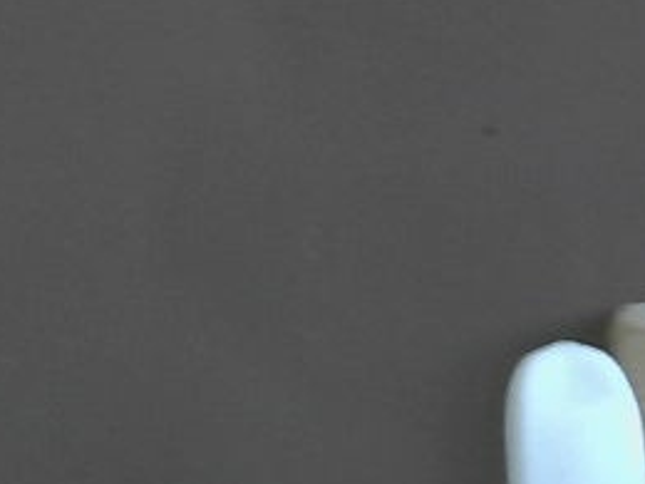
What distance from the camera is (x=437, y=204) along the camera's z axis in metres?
0.222

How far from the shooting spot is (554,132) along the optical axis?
0.213 meters

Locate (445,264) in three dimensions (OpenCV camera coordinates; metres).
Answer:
(0.024, 0.004, 0.223)

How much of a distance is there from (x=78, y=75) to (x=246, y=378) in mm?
71

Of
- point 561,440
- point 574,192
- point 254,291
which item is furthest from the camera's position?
point 254,291

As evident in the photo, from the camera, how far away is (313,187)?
0.753 feet

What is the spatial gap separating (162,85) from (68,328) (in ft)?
0.182

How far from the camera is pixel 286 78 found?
0.229 meters

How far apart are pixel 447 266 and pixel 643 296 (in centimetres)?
3.8

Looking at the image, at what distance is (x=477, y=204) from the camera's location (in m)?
0.219

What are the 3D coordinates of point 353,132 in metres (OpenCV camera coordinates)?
(0.006, -0.021, 0.225)

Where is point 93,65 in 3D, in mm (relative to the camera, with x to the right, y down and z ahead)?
(-46, -36, 242)

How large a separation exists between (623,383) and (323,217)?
0.309 feet

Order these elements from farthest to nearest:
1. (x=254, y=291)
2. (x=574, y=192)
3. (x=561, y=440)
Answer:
1. (x=254, y=291)
2. (x=574, y=192)
3. (x=561, y=440)

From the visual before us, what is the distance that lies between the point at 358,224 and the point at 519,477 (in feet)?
0.299

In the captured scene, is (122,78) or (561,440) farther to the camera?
(122,78)

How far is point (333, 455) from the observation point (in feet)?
0.772

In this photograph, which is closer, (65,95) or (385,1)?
(385,1)

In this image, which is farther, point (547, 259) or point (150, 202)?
point (150, 202)

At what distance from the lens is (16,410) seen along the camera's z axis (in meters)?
0.257

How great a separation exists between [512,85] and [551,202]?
0.023 meters

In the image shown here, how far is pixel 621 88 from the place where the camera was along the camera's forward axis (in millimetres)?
207

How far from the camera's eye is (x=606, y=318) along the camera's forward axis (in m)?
0.214
